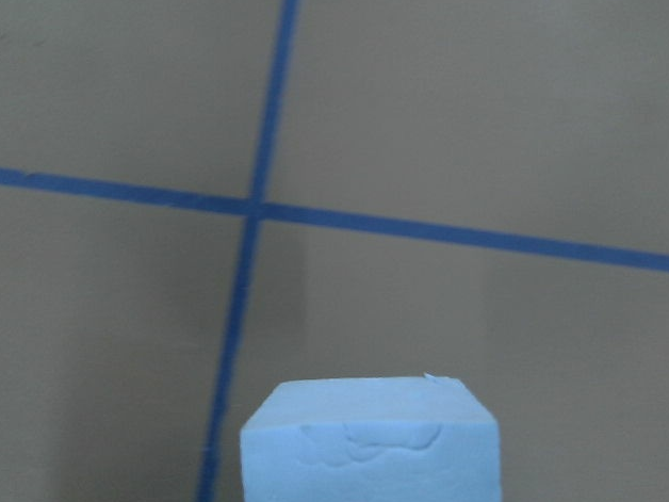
the point at x=209, y=163 or the point at x=268, y=450 farther away: the point at x=209, y=163
estimated depth of the point at x=131, y=65: 29.0 cm
the point at x=124, y=301 camera depth: 28.3 cm
the point at x=511, y=233 observed depth: 28.7 cm
the point at x=266, y=119–the point at x=511, y=233 distance: 15.7 cm
estimated 3D distance, the point at x=268, y=450 to the point at x=124, y=301: 18.0 cm
the point at x=166, y=296 camera distance: 28.4 cm
